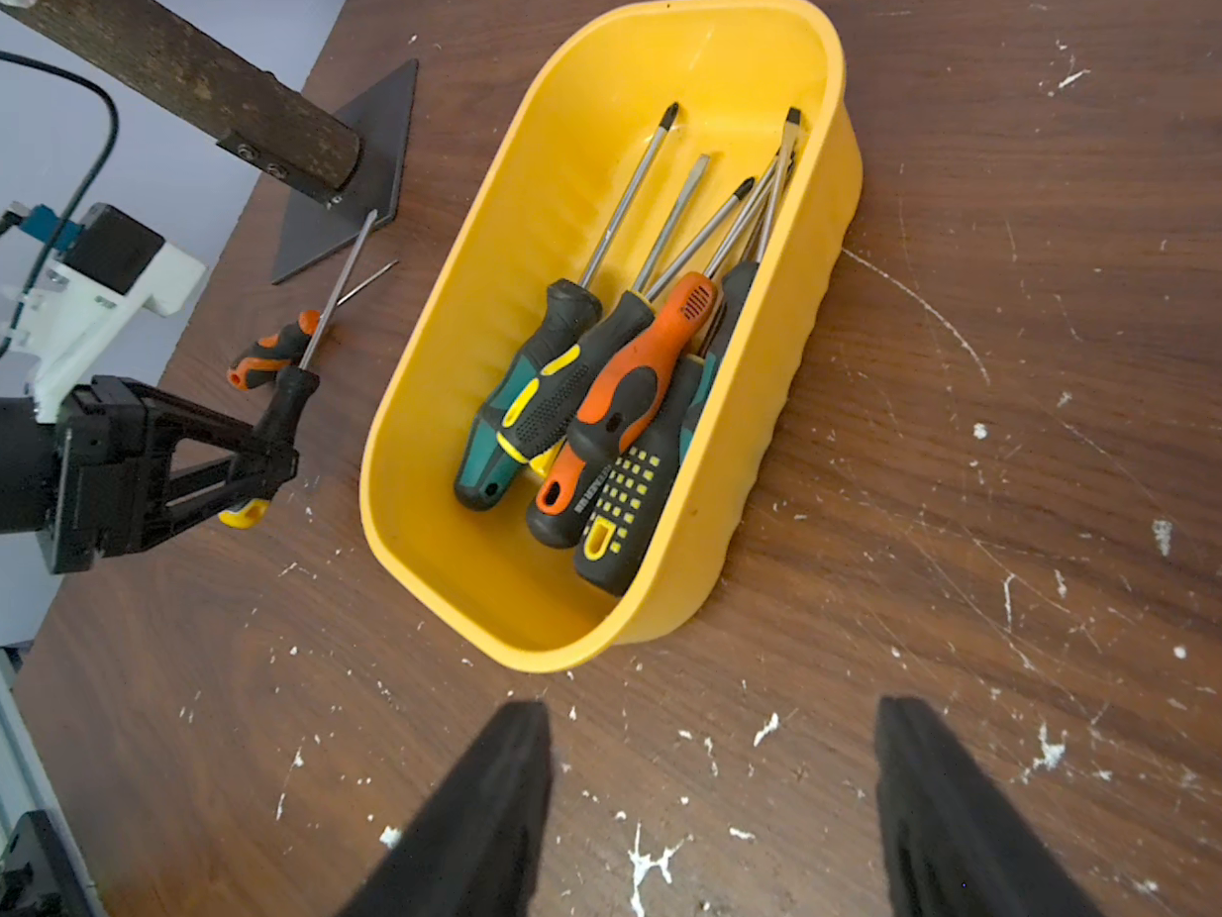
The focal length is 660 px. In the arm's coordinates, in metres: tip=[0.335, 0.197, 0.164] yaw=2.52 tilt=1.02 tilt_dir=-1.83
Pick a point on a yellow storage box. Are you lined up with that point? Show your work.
Yellow storage box: at (742, 57)
Going straight down, the gripper lands at: (920, 731)
Error right in the picture ≈ -0.029 m
Error up in the picture ≈ 0.245 m
Picture right, in the arm's axes = (cos(yaw), sin(yaw)) = (cos(2.52), sin(2.52)) = (-0.813, 0.582)
Picture up, in the arm's axes = (-sin(yaw), cos(yaw)) = (-0.582, -0.813)
Move = error right × picture right + error up × picture up = -0.029 × (-0.813, 0.582) + 0.245 × (-0.582, -0.813) = (-0.119, -0.216) m
Target = tip + move = (0.335, 0.197) + (-0.119, -0.216) = (0.216, -0.019) m
Length of the move = √((-0.119)² + (-0.216)²) = 0.247 m
Lined up (within 0.02 m)? 0.247 ≥ 0.02, so no
